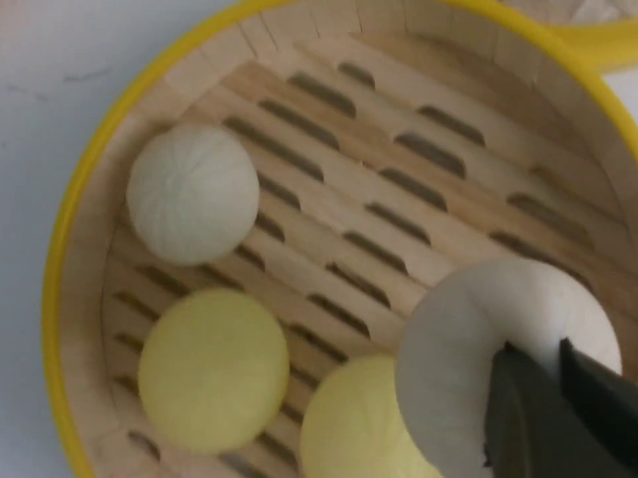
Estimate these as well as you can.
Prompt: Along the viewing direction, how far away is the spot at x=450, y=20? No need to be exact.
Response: 220 millimeters.

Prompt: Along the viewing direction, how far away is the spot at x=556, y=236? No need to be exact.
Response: 231 millimeters.

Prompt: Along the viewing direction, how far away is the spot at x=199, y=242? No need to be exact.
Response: 226 millimeters.

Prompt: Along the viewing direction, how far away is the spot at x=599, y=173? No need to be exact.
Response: 225 millimeters.

